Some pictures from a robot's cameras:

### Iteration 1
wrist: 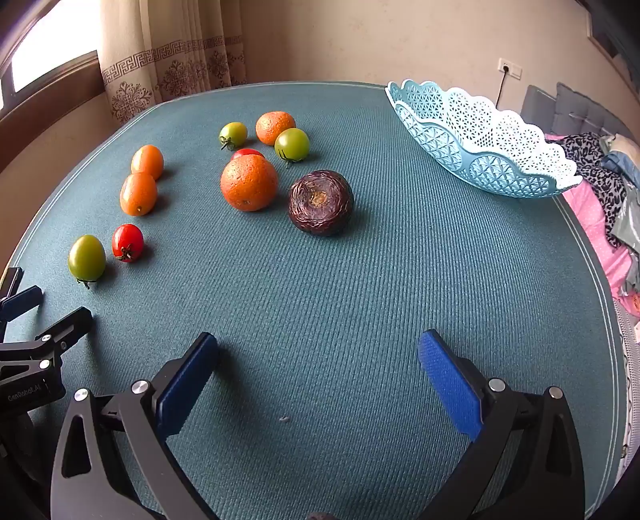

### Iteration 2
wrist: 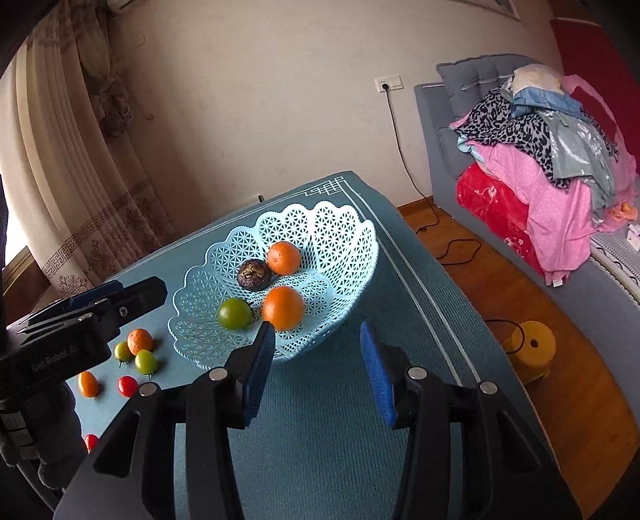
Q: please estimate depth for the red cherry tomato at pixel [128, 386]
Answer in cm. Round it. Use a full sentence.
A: In this image, the depth of the red cherry tomato at pixel [128, 386] is roughly 20 cm.
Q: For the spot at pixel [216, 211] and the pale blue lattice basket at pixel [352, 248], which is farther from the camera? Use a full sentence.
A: Of the spot at pixel [216, 211] and the pale blue lattice basket at pixel [352, 248], the more remote from the camera is the spot at pixel [216, 211].
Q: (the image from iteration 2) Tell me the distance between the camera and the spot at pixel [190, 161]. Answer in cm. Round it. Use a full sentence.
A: The spot at pixel [190, 161] appears at a camera distance of 121 cm.
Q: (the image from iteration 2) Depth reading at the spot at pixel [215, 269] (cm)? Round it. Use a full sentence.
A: Measured from the camera, the spot at pixel [215, 269] is 29 cm away.
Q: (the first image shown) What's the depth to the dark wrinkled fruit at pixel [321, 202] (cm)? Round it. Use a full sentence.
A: The camera is separated from the dark wrinkled fruit at pixel [321, 202] by 14 cm.
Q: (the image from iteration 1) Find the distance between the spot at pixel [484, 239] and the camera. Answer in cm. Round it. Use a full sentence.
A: Judging by eye, the spot at pixel [484, 239] is 14 cm from the camera.
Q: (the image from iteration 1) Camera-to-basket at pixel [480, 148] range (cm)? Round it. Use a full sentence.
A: From where the picture was taken, the basket at pixel [480, 148] is about 12 cm away.
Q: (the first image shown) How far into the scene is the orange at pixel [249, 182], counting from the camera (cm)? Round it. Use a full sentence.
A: The orange at pixel [249, 182] appears at a camera distance of 14 cm.
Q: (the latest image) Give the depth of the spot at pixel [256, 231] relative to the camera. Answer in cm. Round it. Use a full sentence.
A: The spot at pixel [256, 231] is at a depth of 31 cm.
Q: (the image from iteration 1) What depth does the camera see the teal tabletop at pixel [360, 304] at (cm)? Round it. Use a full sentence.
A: The image puts the teal tabletop at pixel [360, 304] at a depth of 12 cm.
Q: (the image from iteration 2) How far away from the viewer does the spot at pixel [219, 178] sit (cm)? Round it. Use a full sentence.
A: The z-distance from the camera to the spot at pixel [219, 178] is 131 cm.
